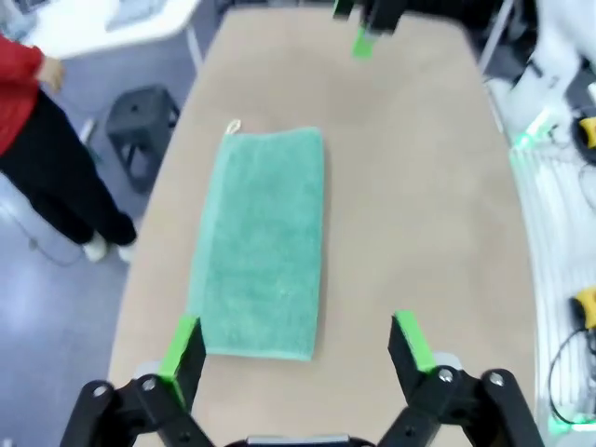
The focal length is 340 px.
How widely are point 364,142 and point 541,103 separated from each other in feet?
1.630

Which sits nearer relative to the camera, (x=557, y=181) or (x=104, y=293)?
(x=557, y=181)

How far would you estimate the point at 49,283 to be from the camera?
140.2 cm

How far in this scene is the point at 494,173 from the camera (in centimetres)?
50.1

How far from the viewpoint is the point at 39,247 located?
4.887 feet

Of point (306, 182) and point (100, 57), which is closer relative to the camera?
point (306, 182)

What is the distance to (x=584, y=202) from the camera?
2.050 ft

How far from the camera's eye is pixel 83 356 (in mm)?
1253

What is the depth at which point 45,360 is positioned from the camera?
4.042 feet

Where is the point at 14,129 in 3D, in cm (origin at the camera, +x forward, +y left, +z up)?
(61.5, 71.9, 25.6)

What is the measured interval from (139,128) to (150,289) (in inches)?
39.87

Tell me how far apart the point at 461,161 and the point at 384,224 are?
190 mm

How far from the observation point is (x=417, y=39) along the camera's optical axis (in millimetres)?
656

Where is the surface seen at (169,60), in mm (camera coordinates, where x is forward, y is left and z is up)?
(2041, 891, 1190)

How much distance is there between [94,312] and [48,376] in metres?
0.435

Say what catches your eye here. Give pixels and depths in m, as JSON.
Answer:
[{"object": "towel", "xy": [262, 242], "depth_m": 0.467}, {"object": "black stool", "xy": [144, 122], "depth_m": 1.220}]

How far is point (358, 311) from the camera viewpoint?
42.1 cm

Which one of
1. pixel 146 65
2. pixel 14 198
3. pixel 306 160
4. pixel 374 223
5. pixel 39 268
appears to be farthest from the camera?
pixel 146 65
